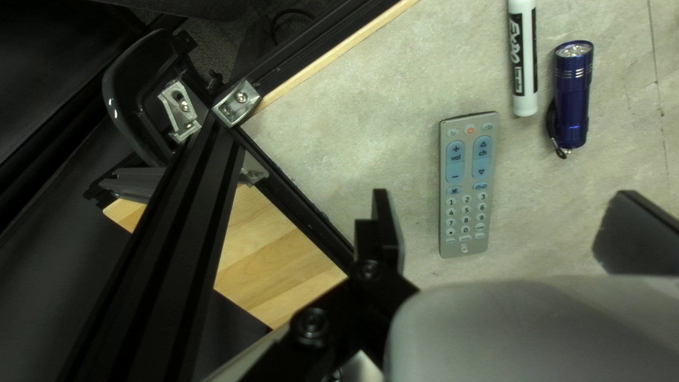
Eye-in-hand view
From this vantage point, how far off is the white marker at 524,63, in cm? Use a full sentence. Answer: The distance between the lens and the white marker at 524,63 is 27.9cm.
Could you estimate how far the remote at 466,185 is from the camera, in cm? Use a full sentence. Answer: The range from the camera to the remote at 466,185 is 33.5cm.
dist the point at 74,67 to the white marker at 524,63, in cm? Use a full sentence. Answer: The distance separating the point at 74,67 and the white marker at 524,63 is roughly 85.8cm.
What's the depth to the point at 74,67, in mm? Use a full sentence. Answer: From where the picture was taken, the point at 74,67 is about 777mm away.
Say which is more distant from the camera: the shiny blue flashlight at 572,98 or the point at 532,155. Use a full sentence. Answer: Measured from the camera, the farther of the shiny blue flashlight at 572,98 and the point at 532,155 is the point at 532,155.
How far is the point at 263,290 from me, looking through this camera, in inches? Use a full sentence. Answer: From the viewpoint of this photo, the point at 263,290 is 16.9in away.
